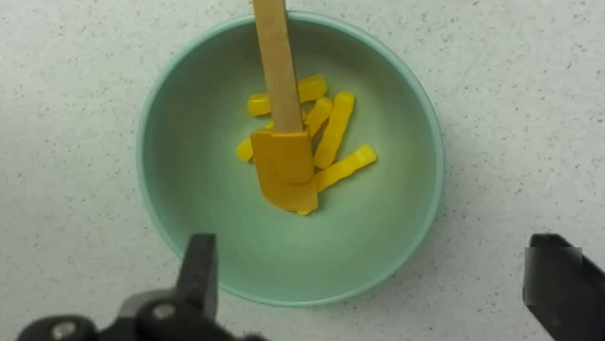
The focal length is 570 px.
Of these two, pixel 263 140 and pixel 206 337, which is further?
pixel 263 140

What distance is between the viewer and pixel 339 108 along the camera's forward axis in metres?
0.362

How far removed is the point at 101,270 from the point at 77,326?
361mm

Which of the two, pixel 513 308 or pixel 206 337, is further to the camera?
pixel 513 308

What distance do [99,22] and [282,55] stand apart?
0.533 feet

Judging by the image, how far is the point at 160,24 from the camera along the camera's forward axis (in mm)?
379

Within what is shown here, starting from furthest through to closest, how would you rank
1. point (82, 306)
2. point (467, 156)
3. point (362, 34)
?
point (82, 306), point (467, 156), point (362, 34)

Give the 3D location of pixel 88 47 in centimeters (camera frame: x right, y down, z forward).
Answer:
(-14.8, -8.6, 38.9)

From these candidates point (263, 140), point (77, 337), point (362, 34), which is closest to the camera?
point (77, 337)

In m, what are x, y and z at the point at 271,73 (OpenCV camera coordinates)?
(-0.017, -0.051, 0.301)

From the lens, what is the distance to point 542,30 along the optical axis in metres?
0.355

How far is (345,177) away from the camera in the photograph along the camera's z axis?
375 mm

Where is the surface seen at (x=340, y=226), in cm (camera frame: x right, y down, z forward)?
(2.5, 3.7, 38.4)

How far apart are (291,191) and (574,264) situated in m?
0.242

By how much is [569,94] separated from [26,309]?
1.424ft

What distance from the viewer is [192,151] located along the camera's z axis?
366mm

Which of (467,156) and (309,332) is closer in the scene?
(467,156)

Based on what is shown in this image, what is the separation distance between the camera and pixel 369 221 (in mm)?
372

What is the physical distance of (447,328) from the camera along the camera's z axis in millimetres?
415

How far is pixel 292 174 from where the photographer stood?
1.184ft

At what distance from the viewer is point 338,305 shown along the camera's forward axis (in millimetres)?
420

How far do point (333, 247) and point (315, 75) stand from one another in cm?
11.1

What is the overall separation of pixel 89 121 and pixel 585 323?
0.355 m
